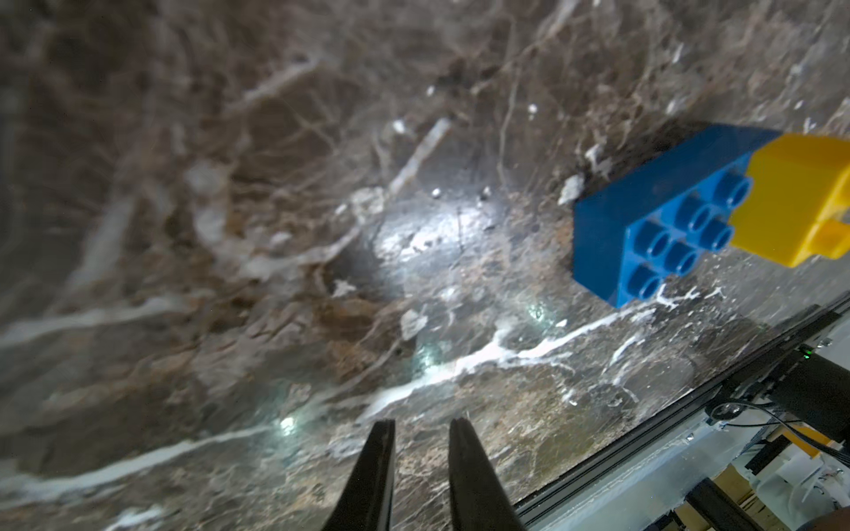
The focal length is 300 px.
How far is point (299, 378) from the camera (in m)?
0.084
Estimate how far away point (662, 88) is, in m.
0.089
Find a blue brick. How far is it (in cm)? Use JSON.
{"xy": [647, 225], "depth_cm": 8.5}
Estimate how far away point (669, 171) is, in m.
0.094
